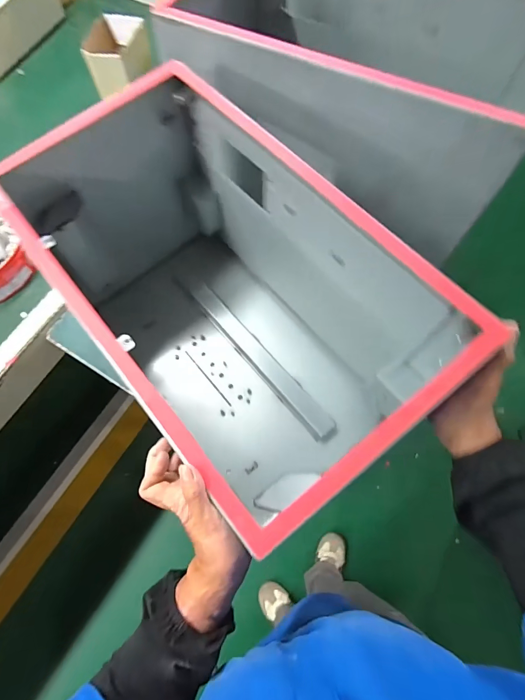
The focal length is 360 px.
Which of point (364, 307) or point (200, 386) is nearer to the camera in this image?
point (364, 307)

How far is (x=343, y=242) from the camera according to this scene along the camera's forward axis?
44.3 centimetres

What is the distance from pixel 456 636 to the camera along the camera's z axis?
2.933ft

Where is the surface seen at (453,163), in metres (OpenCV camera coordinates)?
(0.221, -0.211, 0.454)

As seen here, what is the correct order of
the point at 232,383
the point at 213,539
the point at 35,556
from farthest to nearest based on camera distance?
1. the point at 35,556
2. the point at 232,383
3. the point at 213,539

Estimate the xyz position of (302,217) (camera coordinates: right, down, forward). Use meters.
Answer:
(0.049, -0.164, 0.483)

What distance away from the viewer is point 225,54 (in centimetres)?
52.8

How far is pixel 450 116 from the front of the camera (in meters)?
0.429

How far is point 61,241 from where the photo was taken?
1.809 ft

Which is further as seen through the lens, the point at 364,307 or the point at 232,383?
the point at 232,383

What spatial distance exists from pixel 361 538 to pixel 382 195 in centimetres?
101.5

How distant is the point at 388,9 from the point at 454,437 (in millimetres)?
707

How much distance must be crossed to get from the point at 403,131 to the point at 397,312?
218 mm

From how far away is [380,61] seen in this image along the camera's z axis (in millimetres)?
711

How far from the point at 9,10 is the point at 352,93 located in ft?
3.260

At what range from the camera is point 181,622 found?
28.2 centimetres

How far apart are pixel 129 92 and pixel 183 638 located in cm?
60.6

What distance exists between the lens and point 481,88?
657 mm

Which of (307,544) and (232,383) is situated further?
(307,544)

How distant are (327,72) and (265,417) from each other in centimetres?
48.9

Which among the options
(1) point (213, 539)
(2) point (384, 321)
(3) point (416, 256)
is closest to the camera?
(1) point (213, 539)

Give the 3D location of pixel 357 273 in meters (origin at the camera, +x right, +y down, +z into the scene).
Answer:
(0.116, -0.089, 0.461)

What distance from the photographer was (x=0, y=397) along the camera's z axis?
66.1cm
